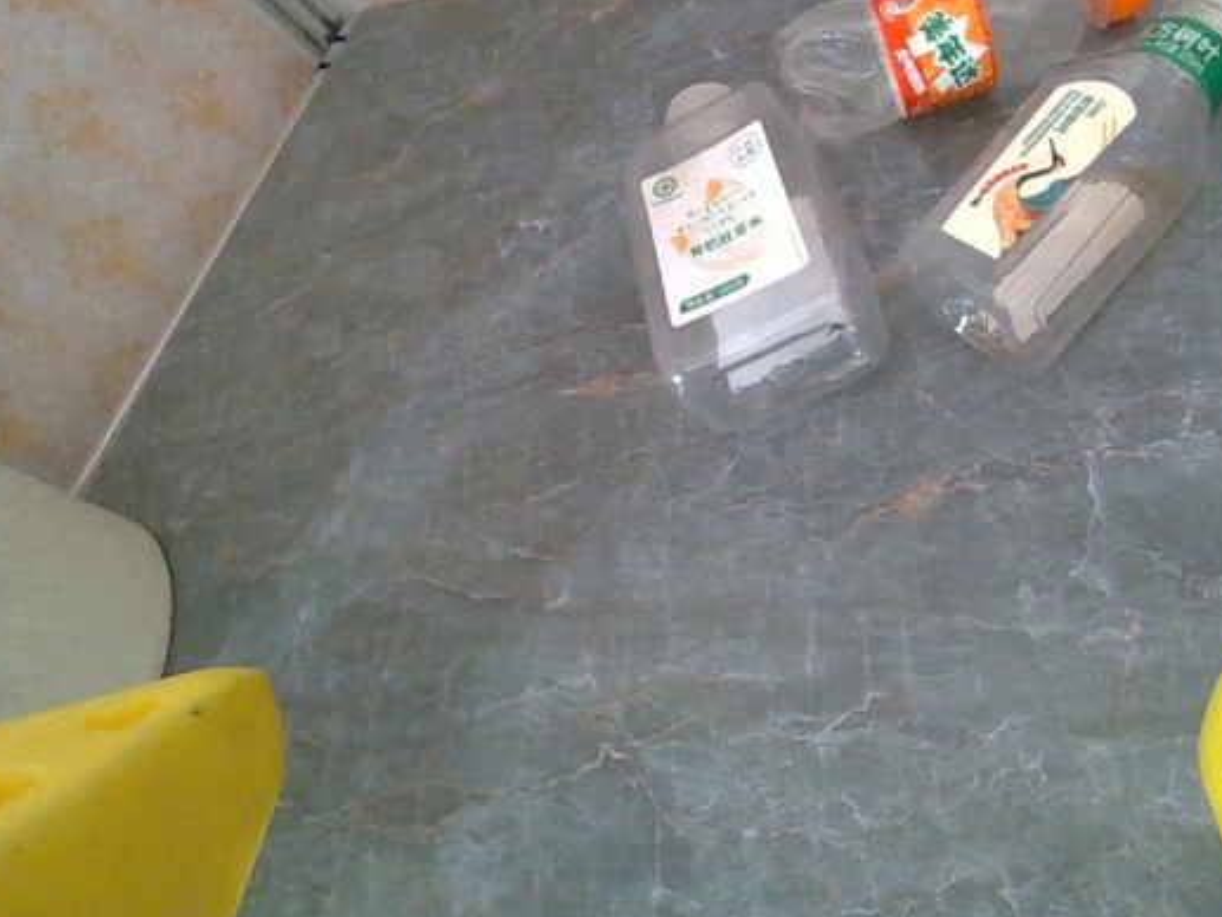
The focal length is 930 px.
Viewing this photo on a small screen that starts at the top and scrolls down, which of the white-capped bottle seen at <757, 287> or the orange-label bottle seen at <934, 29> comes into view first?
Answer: the orange-label bottle
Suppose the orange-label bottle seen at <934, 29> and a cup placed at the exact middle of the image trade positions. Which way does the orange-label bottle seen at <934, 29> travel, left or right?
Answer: left
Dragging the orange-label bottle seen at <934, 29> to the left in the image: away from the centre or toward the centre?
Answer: toward the centre
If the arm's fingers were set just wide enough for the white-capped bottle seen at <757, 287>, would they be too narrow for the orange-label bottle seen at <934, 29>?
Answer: no
